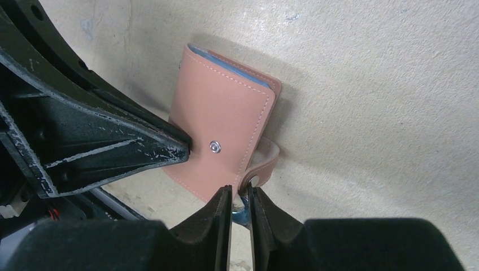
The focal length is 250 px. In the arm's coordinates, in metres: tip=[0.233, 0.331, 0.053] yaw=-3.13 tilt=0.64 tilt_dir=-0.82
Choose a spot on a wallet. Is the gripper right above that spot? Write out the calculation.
Wallet: pixel (225, 96)
Spot straight below the gripper: (259, 179)
Gap right in the image ≈ -0.018 m
Gap up in the image ≈ 0.058 m
Image right, in the arm's axes = (cos(yaw), sin(yaw)) = (cos(-3.13), sin(-3.13)) = (-1.000, -0.012)
Image up, in the arm's axes = (-sin(yaw), cos(yaw)) = (0.012, -1.000)
Move = gap right × image right + gap up × image up = -0.018 × (-1.000, -0.012) + 0.058 × (0.012, -1.000) = (0.019, -0.058) m
Goal = tip + move = (0.233, 0.331) + (0.019, -0.058) = (0.252, 0.273) m
Length of the move = √(0.019² + (-0.058)²) = 0.061 m
Lined up (within 0.02 m)? 0.061 ≥ 0.02, so no
